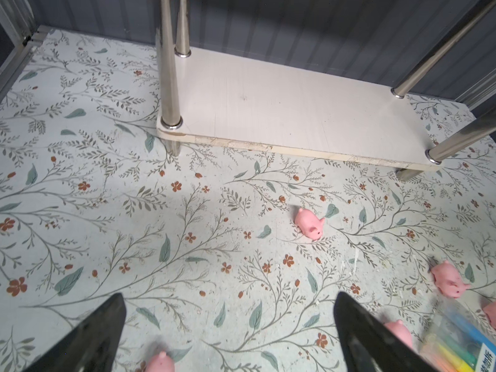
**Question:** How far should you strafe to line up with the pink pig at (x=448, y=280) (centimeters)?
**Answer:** I'd say 33.4 centimeters to the right.

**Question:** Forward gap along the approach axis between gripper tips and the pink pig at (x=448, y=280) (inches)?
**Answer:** 6.2 inches or so.

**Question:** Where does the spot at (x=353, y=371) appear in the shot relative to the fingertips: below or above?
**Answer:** The spot at (x=353, y=371) appears below the fingertips in the shot.

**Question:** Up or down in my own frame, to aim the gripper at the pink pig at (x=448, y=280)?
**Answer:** You'd move down.

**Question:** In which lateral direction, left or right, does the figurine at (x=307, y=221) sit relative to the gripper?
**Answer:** Confirmed: right.

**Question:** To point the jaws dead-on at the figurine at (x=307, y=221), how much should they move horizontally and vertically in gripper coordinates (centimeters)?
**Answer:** The gripper should go 12.0 centimeters to the right and 10.0 centimeters down.

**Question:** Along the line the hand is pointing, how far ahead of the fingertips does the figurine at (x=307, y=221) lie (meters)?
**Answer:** 0.197 meters in the pointing direction.

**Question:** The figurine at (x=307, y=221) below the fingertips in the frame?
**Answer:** No.

